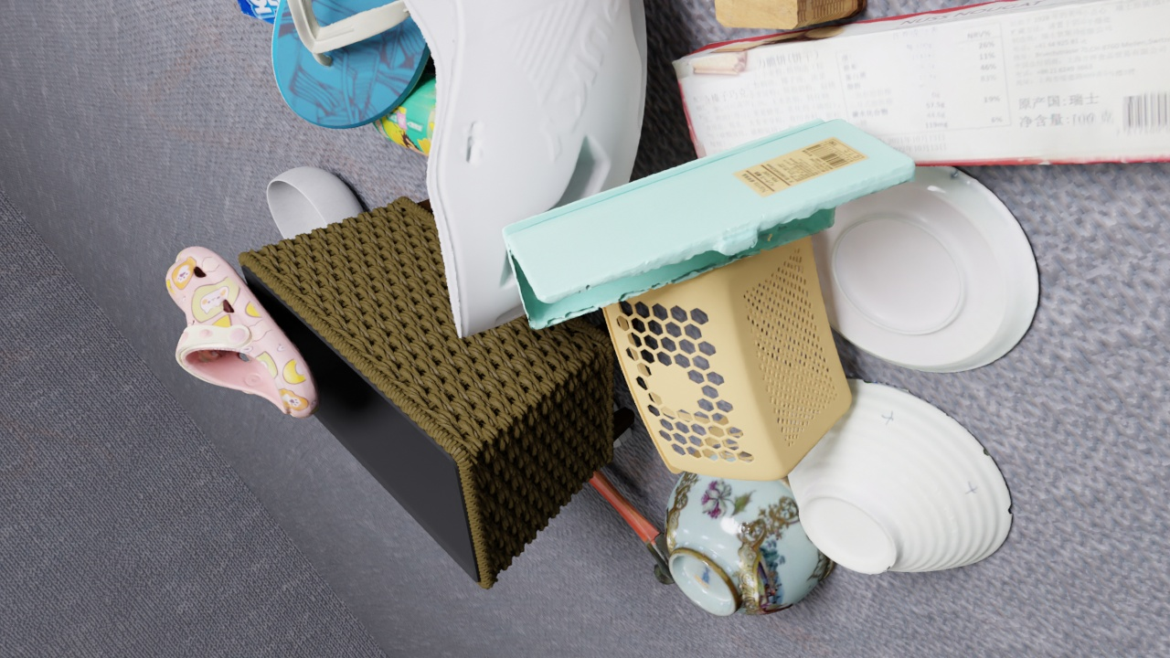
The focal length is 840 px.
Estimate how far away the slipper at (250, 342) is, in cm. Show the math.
Opposite edges: (179, 252), (308, 416)
Actual size across the view ≈ 18.2 cm
Size in the image = √((308 − 179)² + (416 − 252)²) = 209 px
Distance = focal length × actual size / size in the image = 840 × 18.2 / 209 = 73.1 cm
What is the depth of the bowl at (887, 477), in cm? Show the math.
Opposite edges: (788, 481), (1005, 481)
Actual size across the view ≈ 15.9 cm
Size in the image = 1005 − 788 = 217 px
Distance = focal length × actual size / size in the image = 840 × 15.9 / 217 = 61.5 cm
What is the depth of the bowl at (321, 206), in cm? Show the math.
Opposite edges: (271, 215), (350, 187)
Actual size across the view ≈ 9.6 cm
Size in the image = √((350 − 271)² + (215 − 187)²) = 84 px
Distance = focal length × actual size / size in the image = 840 × 9.6 / 84 = 96.0 cm
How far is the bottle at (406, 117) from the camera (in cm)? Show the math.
Opposite edges: (427, 77), (427, 156)
Actual size across the view ≈ 6.8 cm
Size in the image = 156 − 77 = 79 px
Distance = focal length × actual size / size in the image = 840 × 6.8 / 79 = 72.3 cm
